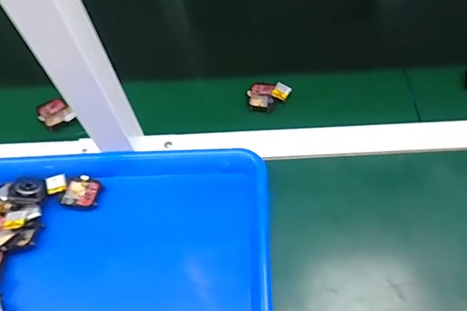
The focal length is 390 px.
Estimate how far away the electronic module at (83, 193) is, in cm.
44.5
